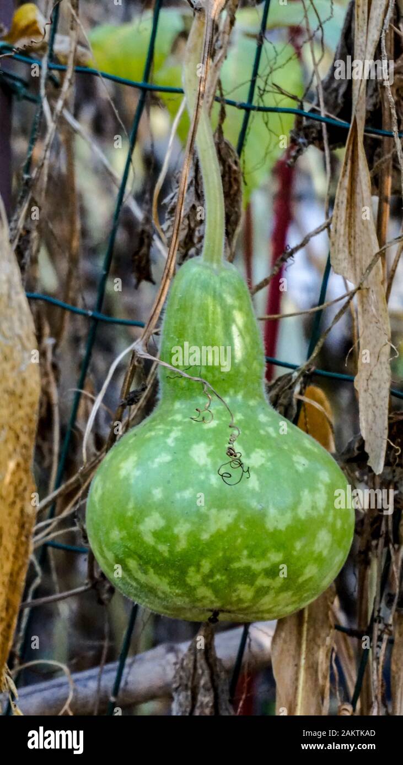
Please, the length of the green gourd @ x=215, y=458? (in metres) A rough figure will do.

0.23 metres.

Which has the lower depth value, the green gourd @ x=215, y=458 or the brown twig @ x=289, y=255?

The green gourd.

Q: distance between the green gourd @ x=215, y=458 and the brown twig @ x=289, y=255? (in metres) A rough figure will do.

0.15 metres.

